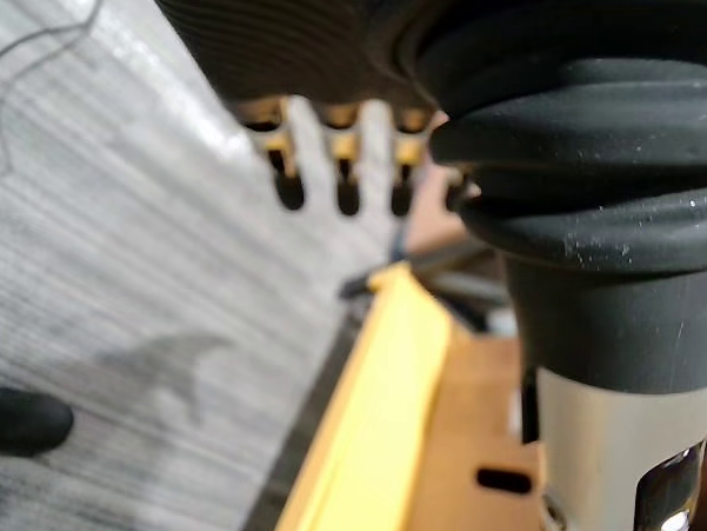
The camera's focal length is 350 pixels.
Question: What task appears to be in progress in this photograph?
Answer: No particular task can be clearly identified from this view.

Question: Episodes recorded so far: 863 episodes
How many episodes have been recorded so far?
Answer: 863 episodes

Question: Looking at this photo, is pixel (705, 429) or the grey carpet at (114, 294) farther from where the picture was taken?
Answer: The grey carpet at (114, 294).

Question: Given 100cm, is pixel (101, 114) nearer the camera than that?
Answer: Yes.

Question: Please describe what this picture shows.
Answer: The picture is a blurry close view of a black ribbed robotic part with a pale lower section, alongside a yellow edge and a brown surface above a grey streaked floor.

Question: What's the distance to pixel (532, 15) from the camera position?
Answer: Approx. 5.0cm.

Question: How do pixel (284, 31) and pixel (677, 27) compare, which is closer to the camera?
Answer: Pixel (677, 27).

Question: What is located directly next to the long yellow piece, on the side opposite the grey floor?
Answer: A brown surface with a dark slot lies next to the yellow piece.

